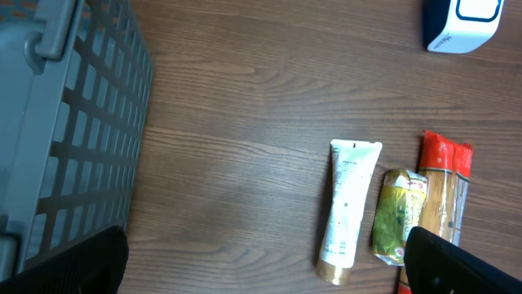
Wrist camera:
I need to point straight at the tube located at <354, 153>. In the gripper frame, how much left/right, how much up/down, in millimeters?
The gripper should go 138 mm right and 111 mm down.
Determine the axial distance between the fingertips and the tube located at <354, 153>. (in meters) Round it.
0.28 m in the pointing direction.
